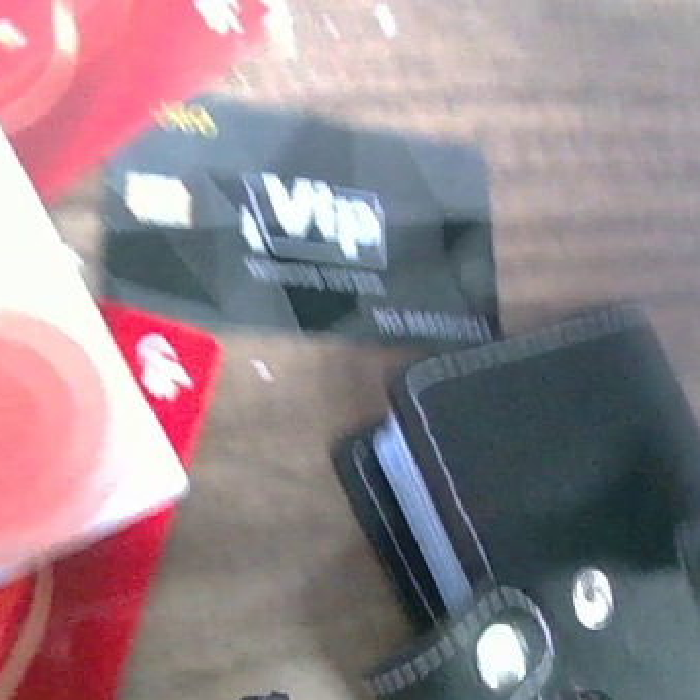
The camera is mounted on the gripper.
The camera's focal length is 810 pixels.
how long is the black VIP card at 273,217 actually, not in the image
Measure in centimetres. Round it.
8 cm.

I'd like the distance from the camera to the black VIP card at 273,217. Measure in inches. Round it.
7 in.

